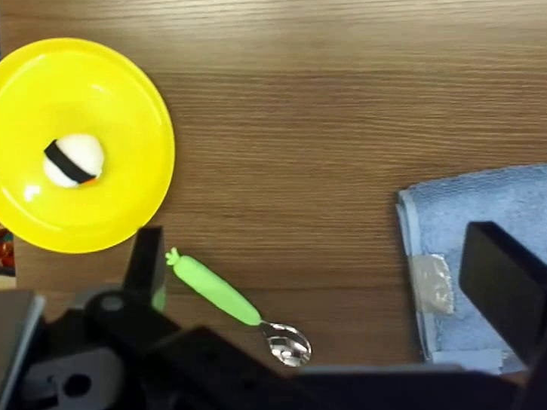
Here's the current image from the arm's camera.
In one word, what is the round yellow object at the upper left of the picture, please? Plate
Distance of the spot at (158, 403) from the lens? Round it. 9 centimetres
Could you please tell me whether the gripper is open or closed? Open
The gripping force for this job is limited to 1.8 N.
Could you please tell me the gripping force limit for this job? 1.8 N
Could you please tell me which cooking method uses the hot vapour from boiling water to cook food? Steaming
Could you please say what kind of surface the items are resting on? A brown wood-grain surface
